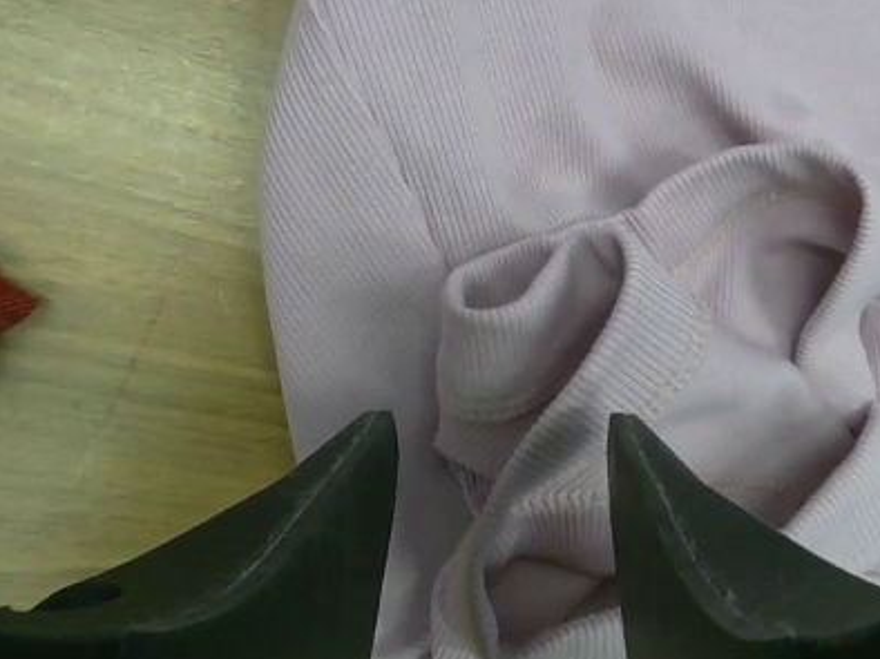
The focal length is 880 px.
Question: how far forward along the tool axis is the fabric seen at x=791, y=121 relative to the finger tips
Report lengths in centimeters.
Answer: 9.6 cm

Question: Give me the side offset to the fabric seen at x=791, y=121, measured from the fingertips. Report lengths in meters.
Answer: right by 0.069 m

